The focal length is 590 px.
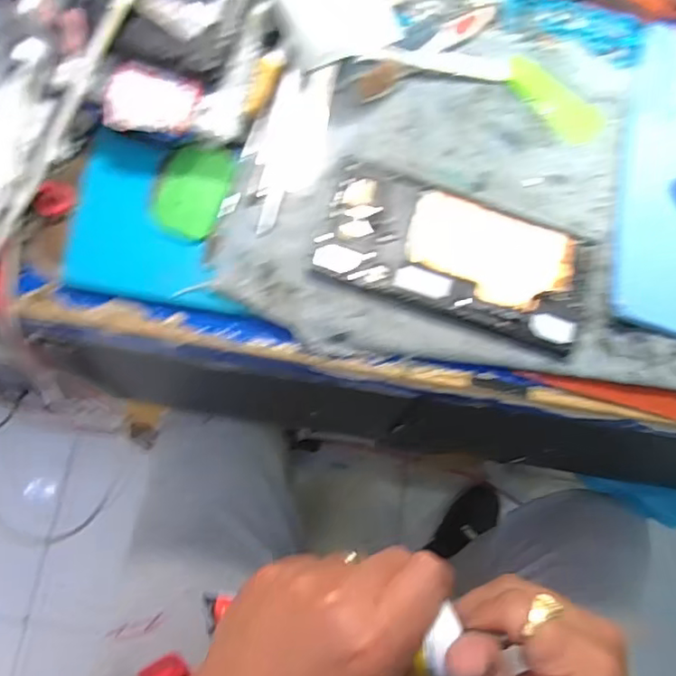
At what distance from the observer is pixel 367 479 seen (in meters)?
1.083

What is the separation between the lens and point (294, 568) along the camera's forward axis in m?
0.264

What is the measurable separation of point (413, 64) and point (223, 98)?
0.415 feet

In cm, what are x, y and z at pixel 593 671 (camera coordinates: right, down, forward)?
(10.7, 14.0, 21.9)

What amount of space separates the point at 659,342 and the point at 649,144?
0.440 feet

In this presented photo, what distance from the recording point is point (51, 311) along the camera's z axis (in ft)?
1.141

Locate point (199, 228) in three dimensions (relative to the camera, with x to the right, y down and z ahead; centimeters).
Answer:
(-7.6, -5.9, 35.2)

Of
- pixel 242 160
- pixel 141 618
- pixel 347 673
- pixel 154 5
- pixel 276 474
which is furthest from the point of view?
pixel 276 474

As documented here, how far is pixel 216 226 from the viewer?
35.4cm

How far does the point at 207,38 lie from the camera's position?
0.338 meters

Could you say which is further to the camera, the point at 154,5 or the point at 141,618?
the point at 141,618

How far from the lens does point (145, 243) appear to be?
350 millimetres

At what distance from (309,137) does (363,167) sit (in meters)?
0.037

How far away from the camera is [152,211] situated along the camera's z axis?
1.158ft

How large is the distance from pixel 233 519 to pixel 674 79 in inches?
18.87

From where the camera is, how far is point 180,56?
33.7 centimetres

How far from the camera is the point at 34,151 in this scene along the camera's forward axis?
365 millimetres

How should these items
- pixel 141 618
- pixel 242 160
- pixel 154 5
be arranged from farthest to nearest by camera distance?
pixel 141 618
pixel 242 160
pixel 154 5

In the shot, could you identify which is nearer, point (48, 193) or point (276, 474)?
point (48, 193)

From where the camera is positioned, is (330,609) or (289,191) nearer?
(330,609)

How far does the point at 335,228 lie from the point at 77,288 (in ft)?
0.487

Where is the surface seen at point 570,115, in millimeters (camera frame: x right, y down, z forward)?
(154, -143, 394)
